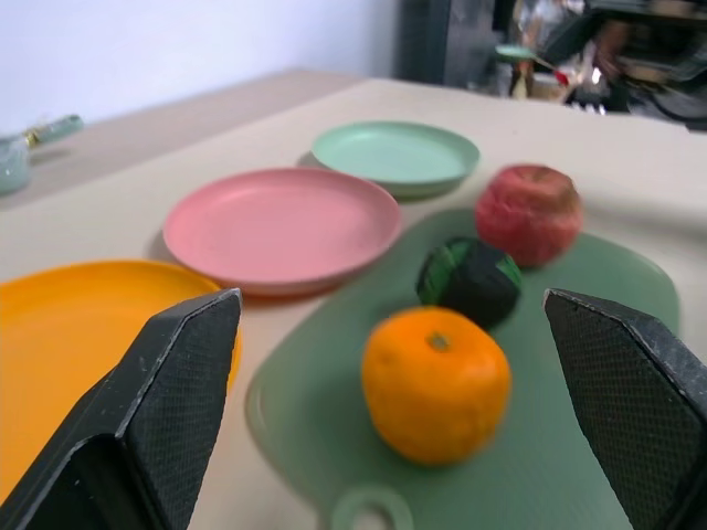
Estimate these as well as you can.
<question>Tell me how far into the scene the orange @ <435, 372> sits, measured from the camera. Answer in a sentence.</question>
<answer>The orange @ <435, 372> is at a depth of 0.178 m.</answer>
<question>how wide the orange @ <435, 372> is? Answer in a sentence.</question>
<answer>The orange @ <435, 372> is approximately 0.065 m in width.</answer>
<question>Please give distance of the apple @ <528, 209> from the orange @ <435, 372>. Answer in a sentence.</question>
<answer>The segment joining the apple @ <528, 209> and the orange @ <435, 372> has a length of 0.171 m.</answer>
